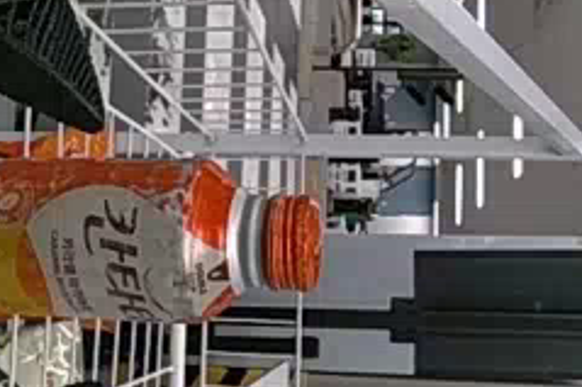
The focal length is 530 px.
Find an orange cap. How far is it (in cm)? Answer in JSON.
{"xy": [293, 237], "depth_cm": 19.2}
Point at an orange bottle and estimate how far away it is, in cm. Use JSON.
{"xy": [103, 239], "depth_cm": 18.3}
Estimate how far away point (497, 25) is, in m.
6.525
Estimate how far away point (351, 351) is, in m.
2.097
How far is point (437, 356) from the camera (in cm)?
135.5
